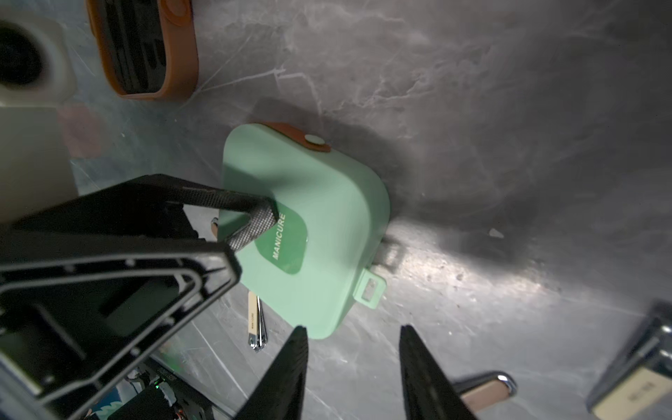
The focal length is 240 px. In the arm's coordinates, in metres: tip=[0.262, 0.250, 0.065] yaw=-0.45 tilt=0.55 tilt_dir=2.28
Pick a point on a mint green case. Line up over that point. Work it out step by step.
Mint green case: at (306, 263)
Where the gripper would land: (376, 291)
Error right in the picture ≈ -0.035 m
Error up in the picture ≈ 0.013 m
Picture right, in the arm's axes = (cos(yaw), sin(yaw)) = (cos(-0.45), sin(-0.45)) = (0.900, -0.435)
Picture up, in the arm's axes = (-sin(yaw), cos(yaw)) = (0.435, 0.900)
Move = error right × picture right + error up × picture up = -0.035 × (0.900, -0.435) + 0.013 × (0.435, 0.900) = (-0.026, 0.027) m
Target = tip + move = (0.262, 0.250) + (-0.026, 0.027) = (0.236, 0.277) m
Length of the move = √((-0.026)² + 0.027²) = 0.037 m
Lined up to begin with (within 0.02 m)? 0.037 ≥ 0.02, so no
